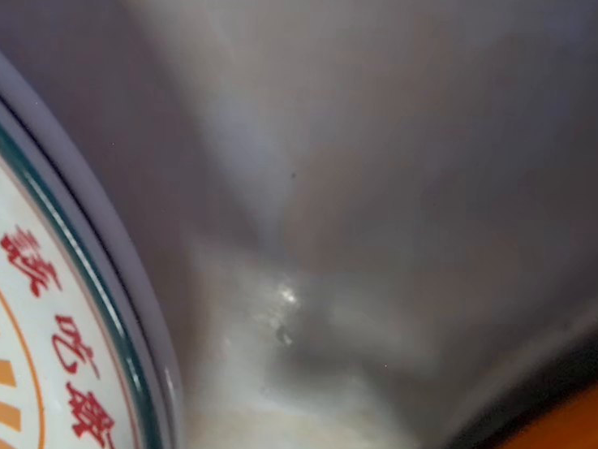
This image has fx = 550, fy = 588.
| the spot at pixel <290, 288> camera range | 101 mm |
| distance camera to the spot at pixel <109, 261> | 79 mm |
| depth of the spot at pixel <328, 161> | 90 mm |
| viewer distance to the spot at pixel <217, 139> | 90 mm |
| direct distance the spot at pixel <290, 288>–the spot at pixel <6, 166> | 53 mm |
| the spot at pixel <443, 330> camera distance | 102 mm |
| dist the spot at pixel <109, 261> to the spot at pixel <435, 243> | 52 mm |
